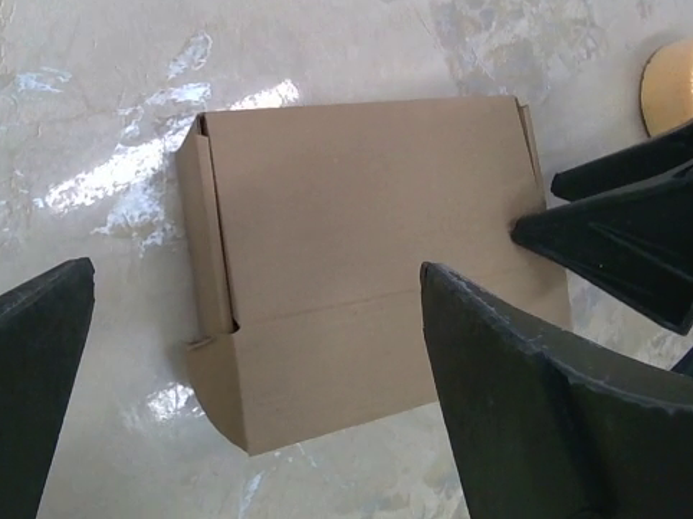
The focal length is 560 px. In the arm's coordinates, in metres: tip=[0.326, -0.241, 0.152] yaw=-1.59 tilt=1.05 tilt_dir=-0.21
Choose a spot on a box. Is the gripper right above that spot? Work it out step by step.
Box: pixel (319, 207)
Where the gripper would land: (175, 274)
Error right in the picture ~ 0.053 m
Error up in the picture ~ 0.029 m
Picture right, in the arm's axes = (cos(yaw), sin(yaw)) = (cos(-1.59), sin(-1.59)) = (-0.019, -1.000)
Picture up, in the arm's axes = (-sin(yaw), cos(yaw)) = (1.000, -0.019)
Move = error right * picture right + error up * picture up = 0.053 * (-0.019, -1.000) + 0.029 * (1.000, -0.019) = (0.028, -0.054) m
Target = tip + move = (0.326, -0.241) + (0.028, -0.054) = (0.354, -0.295) m
Length of the move = sqrt(0.028**2 + (-0.054)**2) = 0.061 m
Lined up (within 0.02 m)? 0.061 >= 0.02, so no
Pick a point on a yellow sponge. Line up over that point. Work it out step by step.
Yellow sponge: pixel (689, 74)
Where the gripper would land: (175, 274)
Error right in the picture ~ 0.333 m
Error up in the picture ~ 0.134 m
Picture right, in the arm's axes = (cos(yaw), sin(yaw)) = (cos(-1.59), sin(-1.59)) = (-0.019, -1.000)
Picture up, in the arm's axes = (-sin(yaw), cos(yaw)) = (1.000, -0.019)
Move = error right * picture right + error up * picture up = 0.333 * (-0.019, -1.000) + 0.134 * (1.000, -0.019) = (0.128, -0.336) m
Target = tip + move = (0.326, -0.241) + (0.128, -0.336) = (0.454, -0.577) m
Length of the move = sqrt(0.128**2 + (-0.336)**2) = 0.360 m
Already lined up (within 0.02 m)? 0.360 >= 0.02, so no
